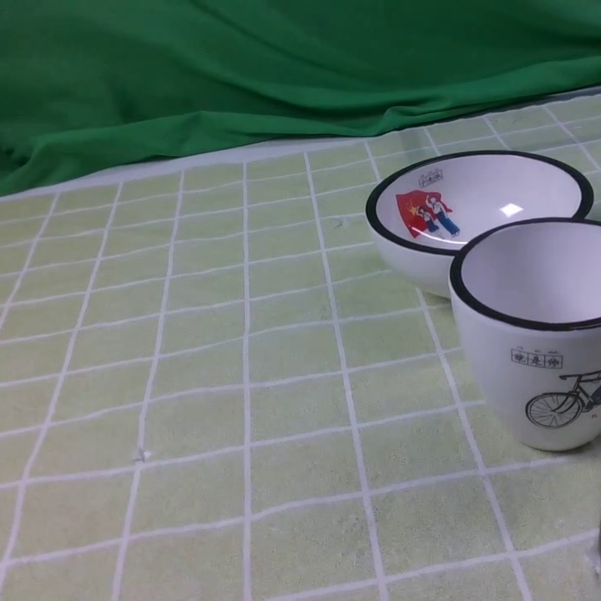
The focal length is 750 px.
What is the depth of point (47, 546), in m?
0.30
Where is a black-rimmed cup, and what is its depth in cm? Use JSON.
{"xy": [558, 335], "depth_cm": 24.9}
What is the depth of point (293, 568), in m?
0.28
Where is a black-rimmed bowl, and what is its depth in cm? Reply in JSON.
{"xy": [479, 201], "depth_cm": 42.8}
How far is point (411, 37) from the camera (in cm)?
59.9
